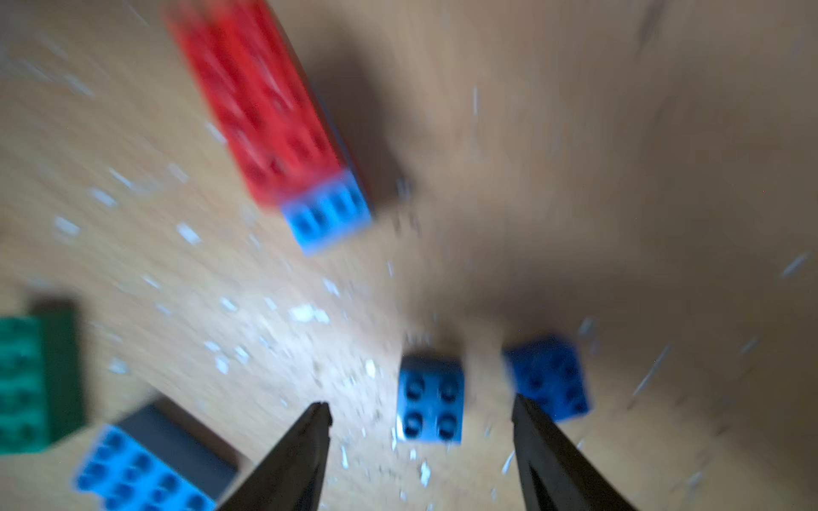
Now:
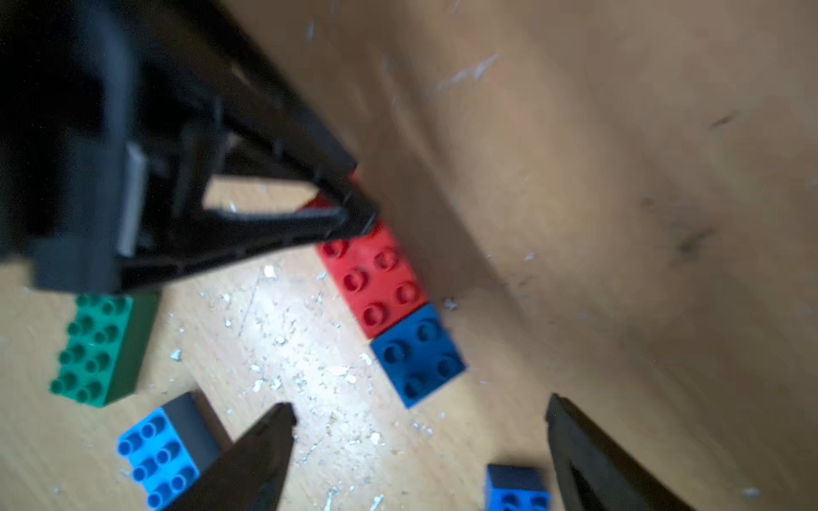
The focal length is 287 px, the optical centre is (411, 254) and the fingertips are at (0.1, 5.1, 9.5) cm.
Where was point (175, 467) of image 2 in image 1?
[151, 481]
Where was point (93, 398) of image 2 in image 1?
[30, 443]
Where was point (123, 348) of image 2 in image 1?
[48, 379]
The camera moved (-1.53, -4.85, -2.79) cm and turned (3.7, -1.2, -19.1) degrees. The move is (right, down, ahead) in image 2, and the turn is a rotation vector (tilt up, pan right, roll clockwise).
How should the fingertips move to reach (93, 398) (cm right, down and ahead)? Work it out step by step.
Match in image 1: (30, 443)
Lens distortion: small
With the camera's turn undone = (30, 443) rotated by (-3.7, 1.2, 19.1) degrees = (-8, 327)
Disparity in x = -8 − 93 = -101 px
Pixels from centre = -8 − 411 = -419 px
Depth = (focal length × move right − pixels from centre × move ahead) / disparity = (287 × (-1.53) − (-419) × (-2.79)) / (-101) = (-439.11 − 1169.01) / (-101) = -1608.12 / (-101) = 15.9 cm
Right of the camera ≈ -17.7 cm
Down from the camera ≈ 7.5 cm
From the fingertips = (right, down, depth) − fingertips = (-17.7, 7.5, 15.9) − (0.1, 5.1, 9.5) = (-17.8, 2.4, 6.4) cm
Between the fingers? no
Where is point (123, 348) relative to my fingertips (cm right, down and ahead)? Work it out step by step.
Match in image 1: (48, 379)
Lens distortion: small
With the camera's turn undone = (48, 379) rotated by (-3.7, 1.2, 19.1) degrees = (34, 272)
Disparity in x = 34 − 123 = -89 px
Pixels from centre = 34 − 411 = -377 px
Depth = (focal length × move right − pixels from centre × move ahead) / disparity = (287 × (-1.53) − (-377) × (-2.79)) / (-89) = (-439.11 − 1051.83) / (-89) = -1490.94 / (-89) = 16.8 cm
Right of the camera ≈ -17.0 cm
Down from the camera ≈ 5.2 cm
From the fingertips = (right, down, depth) − fingertips = (-17.0, 5.2, 16.8) − (0.1, 5.1, 9.5) = (-17.1, 0.1, 7.3) cm
Between the fingers? no
